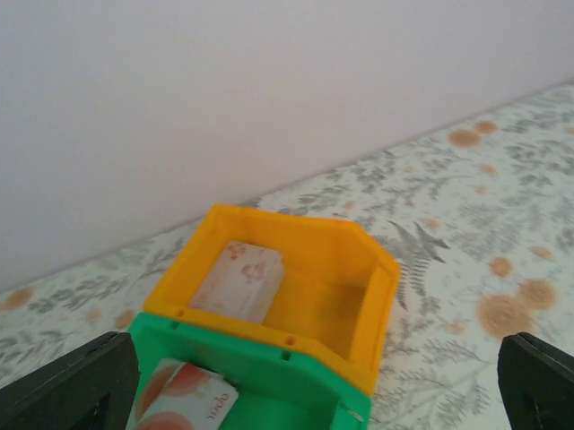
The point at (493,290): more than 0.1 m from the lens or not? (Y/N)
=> Y
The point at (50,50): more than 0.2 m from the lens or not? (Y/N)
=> Y
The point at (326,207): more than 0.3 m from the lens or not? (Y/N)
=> Y
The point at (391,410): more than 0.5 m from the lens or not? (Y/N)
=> N
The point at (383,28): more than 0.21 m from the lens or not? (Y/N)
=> Y
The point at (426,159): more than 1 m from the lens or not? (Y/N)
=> N
